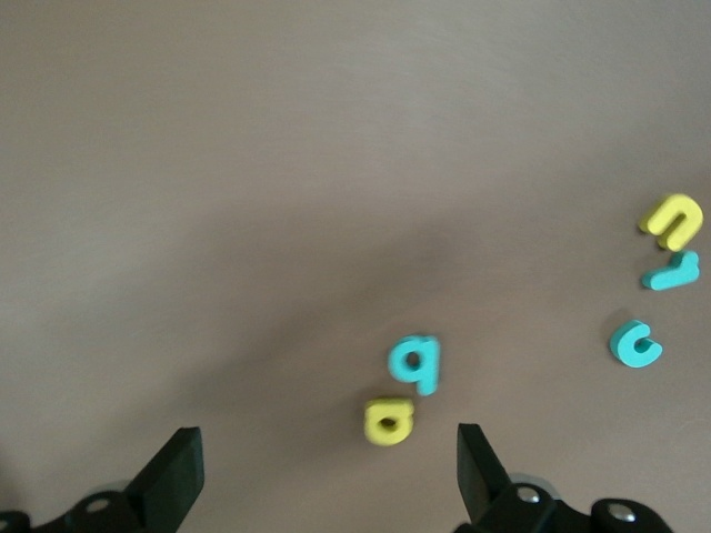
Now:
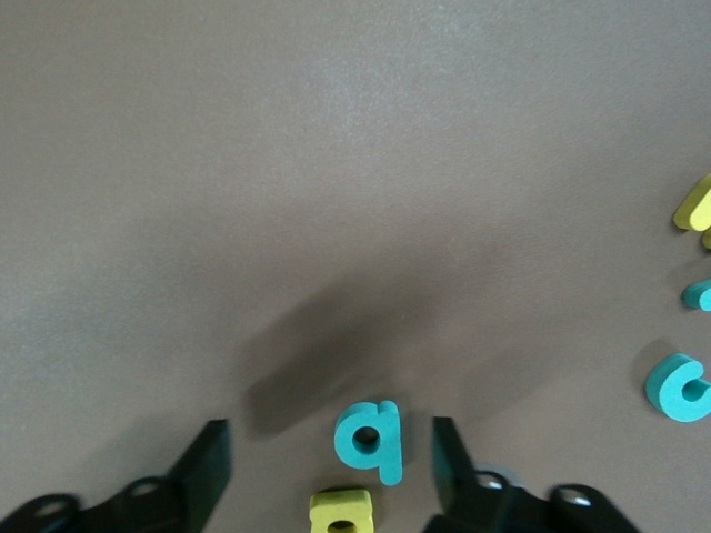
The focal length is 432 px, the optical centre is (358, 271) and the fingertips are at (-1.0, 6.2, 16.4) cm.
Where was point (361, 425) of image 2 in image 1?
[409, 350]
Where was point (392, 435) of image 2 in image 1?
[430, 359]
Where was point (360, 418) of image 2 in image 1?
[407, 345]
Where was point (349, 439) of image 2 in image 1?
[398, 359]
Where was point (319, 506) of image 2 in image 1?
[373, 406]
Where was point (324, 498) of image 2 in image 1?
[378, 401]
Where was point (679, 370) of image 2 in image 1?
[632, 330]
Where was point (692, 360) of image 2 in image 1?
[643, 324]
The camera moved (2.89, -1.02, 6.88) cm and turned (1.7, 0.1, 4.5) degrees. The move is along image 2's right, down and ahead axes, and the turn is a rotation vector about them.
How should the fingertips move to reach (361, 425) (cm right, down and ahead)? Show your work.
Same point in image 1: (409, 350)
Lens distortion: small
With the camera's turn undone = (409, 350) rotated by (-1.7, -0.1, -4.5) degrees = (415, 359)
Disparity in y = 359 - 425 = -66 px
Pixels from centre = 359 - 271 = 88 px
Depth = (focal length · move down - pixels from centre · move ahead) / disparity = (432 · (-1.02) - 88 · 6.88) / (-66) = (-440.64 - 605.44) / (-66) = -1046.08 / (-66) = 15.8 cm
Right of the camera = (x - centre x) · depth / focal length = (361 - 358) · 15.8 / 432 = 0.1 cm
Down from the camera = (y - centre y) · depth / focal length = (425 - 271) · 15.8 / 432 = 5.6 cm
From the fingertips = (right, down, depth) - fingertips = (0.1, 5.6, 15.8) - (-1.0, 6.2, 16.4) = (1.1, -0.6, -0.6) cm
Between the fingers? yes
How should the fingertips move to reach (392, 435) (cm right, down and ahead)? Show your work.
Same point in image 1: (430, 359)
Lens distortion: small
With the camera's turn undone = (430, 359) rotated by (-1.7, -0.1, -4.5) degrees = (437, 366)
Disparity in y = 366 - 435 = -69 px
Pixels from centre = 366 - 271 = 95 px
Depth = (focal length · move down - pixels from centre · move ahead) / disparity = (432 · (-1.02) - 95 · 6.88) / (-69) = (-440.64 - 653.6) / (-69) = -1094.24 / (-69) = 15.9 cm
Right of the camera = (x - centre x) · depth / focal length = (392 - 358) · 15.9 / 432 = 1.3 cm
Down from the camera = (y - centre y) · depth / focal length = (435 - 271) · 15.9 / 432 = 6.0 cm
From the fingertips = (right, down, depth) - fingertips = (1.3, 6.0, 15.9) - (-1.0, 6.2, 16.4) = (2.3, -0.2, -0.5) cm
Between the fingers? maybe
